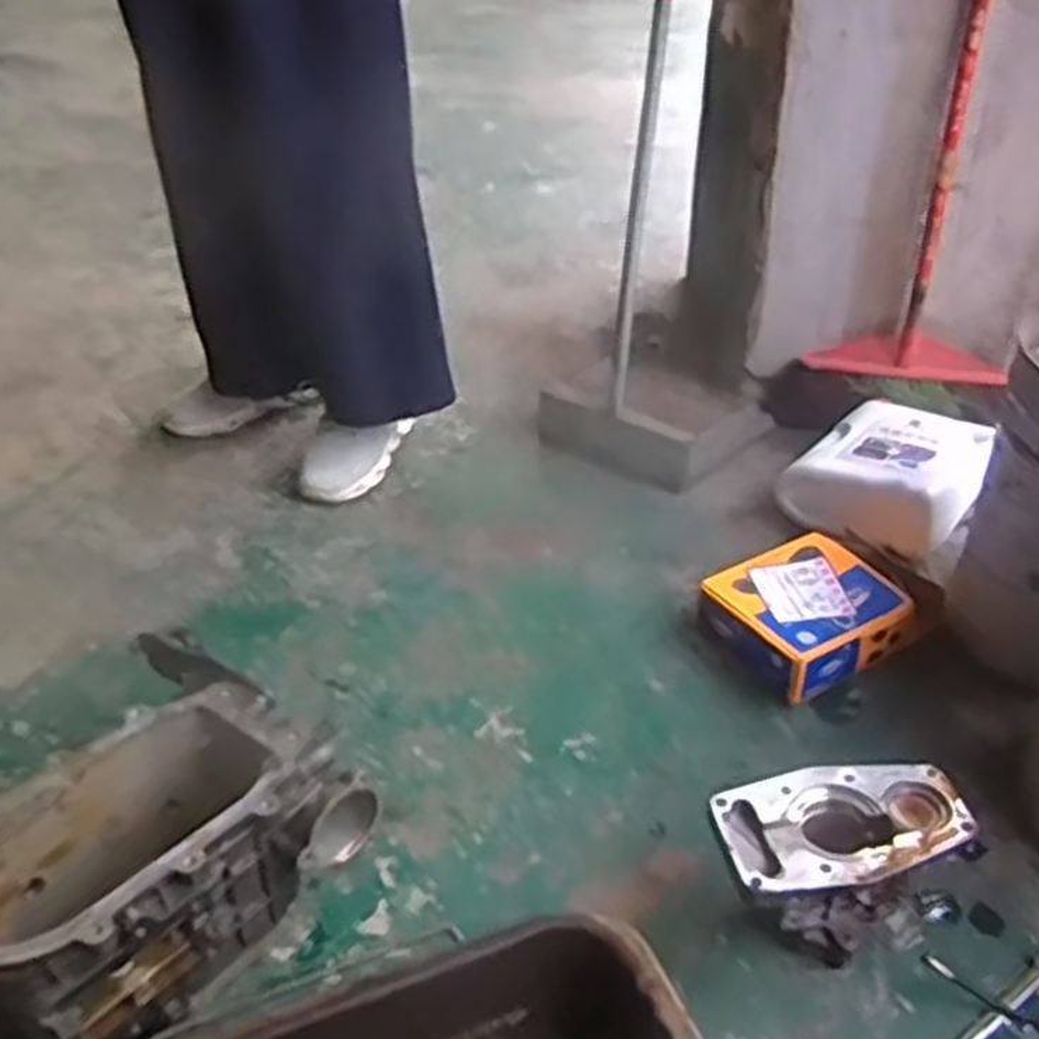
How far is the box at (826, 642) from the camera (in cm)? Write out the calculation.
Endpoints: (733, 654), (882, 572)
Physical size ~ 19.1 cm
Size in the image = sqrt((882 - 733)**2 + (654 - 572)**2) = 170 px
Focal length ~ 1080 px
Distance from the camera = focal length * physical size / size in the image = 1080 * 19.1 / 170 = 121.3 cm
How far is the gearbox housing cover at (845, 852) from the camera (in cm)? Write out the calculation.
Endpoints: (756, 905), (931, 763)
Physical size ~ 18.8 cm
Size in the image = sqrt((931 - 756)**2 + (905 - 763)**2) = 225 px
Distance from the camera = focal length * physical size / size in the image = 1080 * 18.8 / 225 = 90.2 cm
